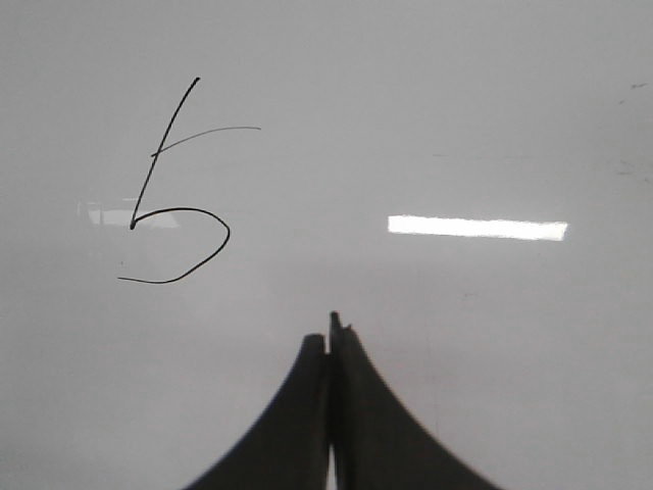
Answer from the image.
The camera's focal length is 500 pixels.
**Question:** Along the viewing direction, how far away is point (x=451, y=139), in meters?
**Answer:** Approximately 0.366 m.

**Question:** the depth at point (x=130, y=143), in meters?
**Answer:** Approximately 0.414 m.

**Question:** What is the distance between the camera and point (x=190, y=235), in meters?
**Answer:** Approximately 0.402 m.

